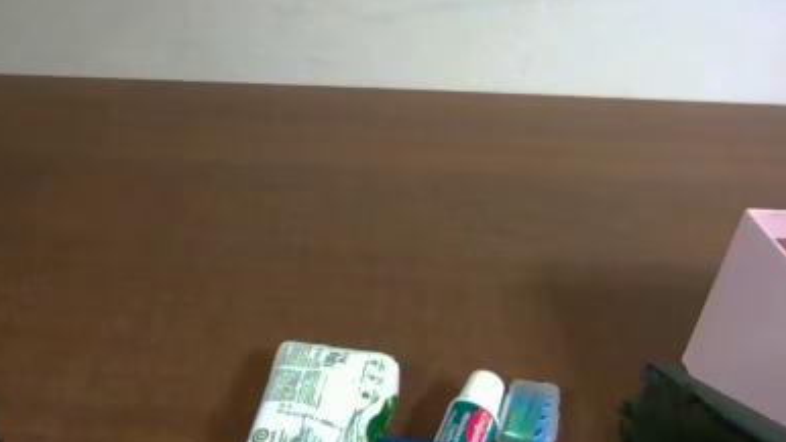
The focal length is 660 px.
Picture this frame reflected across its vertical center line. On which side of the toothpaste tube near [465, 424], right or left, does the green soap packet near [314, 432] land?
=> right
The blue toothbrush near [522, 432] gets reached by a sideways scan starting at the image centre if the scan goes which way, right or left?
=> right
Which would be the incorrect pick if the instruction was 'take the one on the right in this view', the green soap packet near [314, 432] or the blue toothbrush near [522, 432]?
=> the green soap packet
